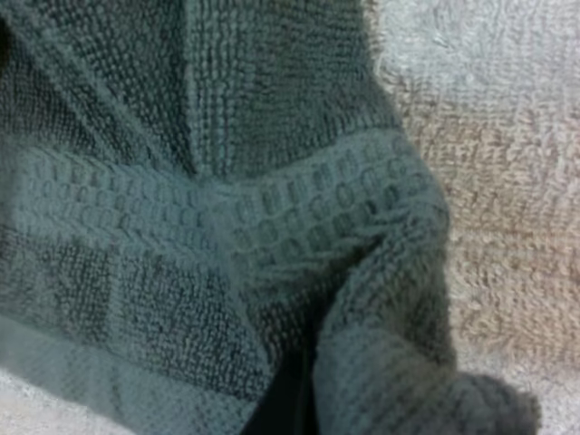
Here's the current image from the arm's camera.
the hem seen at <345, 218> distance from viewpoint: 113 mm.
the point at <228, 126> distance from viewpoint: 116 mm.
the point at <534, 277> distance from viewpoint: 143 mm.
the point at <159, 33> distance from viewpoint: 126 mm.
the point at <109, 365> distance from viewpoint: 188 mm.
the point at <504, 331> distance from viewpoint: 150 mm.
